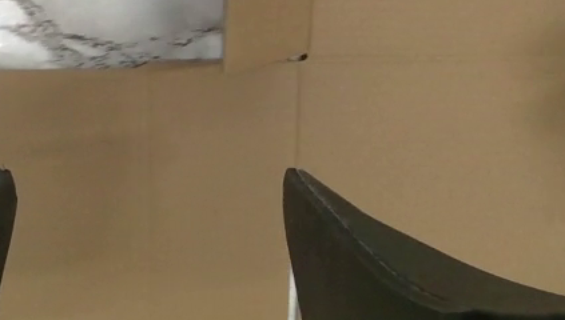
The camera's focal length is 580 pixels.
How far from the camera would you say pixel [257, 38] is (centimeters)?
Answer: 21.5 centimeters
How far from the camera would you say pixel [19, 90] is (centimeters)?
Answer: 20.1 centimeters
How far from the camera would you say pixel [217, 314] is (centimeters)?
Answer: 25.0 centimeters
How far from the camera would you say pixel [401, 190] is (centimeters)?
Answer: 26.3 centimeters
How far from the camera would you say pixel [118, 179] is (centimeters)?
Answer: 22.2 centimeters
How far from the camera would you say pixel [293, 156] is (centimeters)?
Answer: 24.3 centimeters
